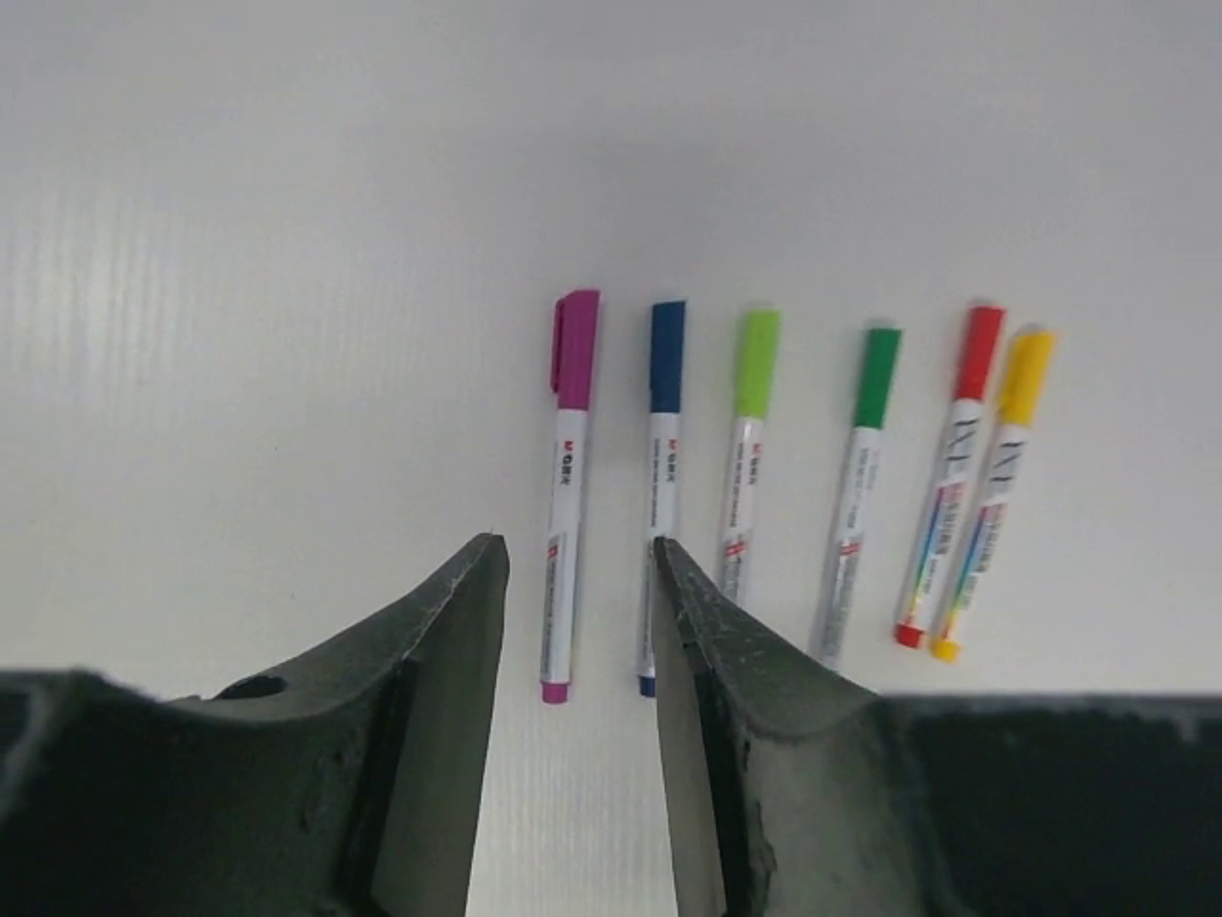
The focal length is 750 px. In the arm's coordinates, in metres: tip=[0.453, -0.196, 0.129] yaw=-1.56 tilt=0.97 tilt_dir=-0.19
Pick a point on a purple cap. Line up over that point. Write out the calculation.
Purple cap: pixel (575, 325)
Going straight down, the gripper lands at: (526, 540)
Error right in the image ≈ 0.015 m
Error up in the image ≈ 0.075 m
Image right, in the arm's axes = (cos(yaw), sin(yaw)) = (cos(-1.56), sin(-1.56)) = (0.011, -1.000)
Image up, in the arm's axes = (-sin(yaw), cos(yaw)) = (1.000, 0.011)
Move = error right × image right + error up × image up = 0.015 × (0.011, -1.000) + 0.075 × (1.000, 0.011) = (0.075, -0.014) m
Target = tip + move = (0.453, -0.196) + (0.075, -0.014) = (0.528, -0.210) m
Distance to move = √(0.075² + (-0.014)²) = 0.076 m
Lined up to begin with (within 0.02 m)? 0.076 ≥ 0.02, so no
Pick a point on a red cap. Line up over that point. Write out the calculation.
Red cap: pixel (986, 319)
Going straight down, the gripper lands at: (526, 540)
Error right in the image ≈ 0.184 m
Error up in the image ≈ 0.088 m
Image right, in the arm's axes = (cos(yaw), sin(yaw)) = (cos(-1.56), sin(-1.56)) = (0.011, -1.000)
Image up, in the arm's axes = (-sin(yaw), cos(yaw)) = (1.000, 0.011)
Move = error right × image right + error up × image up = 0.184 × (0.011, -1.000) + 0.088 × (1.000, 0.011) = (0.090, -0.183) m
Target = tip + move = (0.453, -0.196) + (0.090, -0.183) = (0.543, -0.379) m
Distance to move = √(0.090² + (-0.183)²) = 0.204 m
Lined up to begin with (within 0.02 m)? 0.204 ≥ 0.02, so no
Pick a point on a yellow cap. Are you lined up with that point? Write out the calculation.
Yellow cap: pixel (1033, 344)
Going straight down, the gripper lands at: (526, 540)
Error right in the image ≈ 0.210 m
Error up in the image ≈ 0.081 m
Image right, in the arm's axes = (cos(yaw), sin(yaw)) = (cos(-1.56), sin(-1.56)) = (0.011, -1.000)
Image up, in the arm's axes = (-sin(yaw), cos(yaw)) = (1.000, 0.011)
Move = error right × image right + error up × image up = 0.210 × (0.011, -1.000) + 0.081 × (1.000, 0.011) = (0.083, -0.209) m
Target = tip + move = (0.453, -0.196) + (0.083, -0.209) = (0.536, -0.405) m
Distance to move = √(0.083² + (-0.209)²) = 0.225 m
Lined up (within 0.02 m)? 0.225 ≥ 0.02, so no
